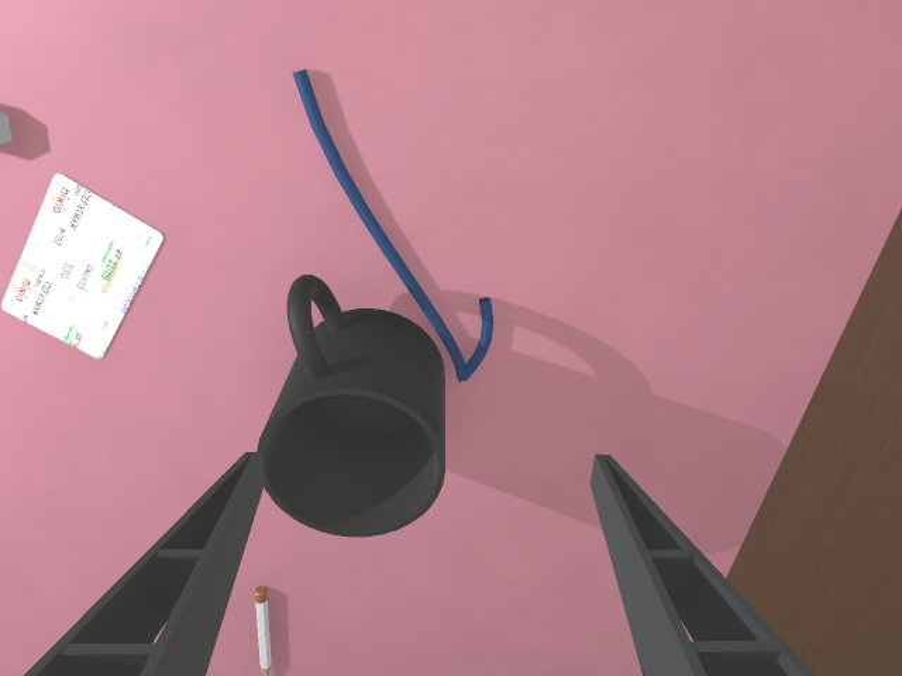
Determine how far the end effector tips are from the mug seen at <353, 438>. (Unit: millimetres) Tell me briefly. Measured from the fingertips, the mug seen at <353, 438> is 230 mm away.
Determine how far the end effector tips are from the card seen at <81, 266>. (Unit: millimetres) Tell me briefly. Measured from the fingertips, the card seen at <81, 266> is 264 mm away.
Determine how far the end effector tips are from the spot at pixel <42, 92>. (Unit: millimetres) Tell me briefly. Measured from the fingertips, the spot at pixel <42, 92> is 265 mm away.
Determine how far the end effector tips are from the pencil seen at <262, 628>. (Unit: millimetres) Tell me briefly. Measured from the fingertips, the pencil seen at <262, 628> is 366 mm away.
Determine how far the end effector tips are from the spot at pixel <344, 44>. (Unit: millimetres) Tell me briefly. Measured from the fingertips, the spot at pixel <344, 44> is 210 mm away.
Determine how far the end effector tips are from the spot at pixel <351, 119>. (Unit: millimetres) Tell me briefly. Measured from the fingertips, the spot at pixel <351, 119> is 201 mm away.
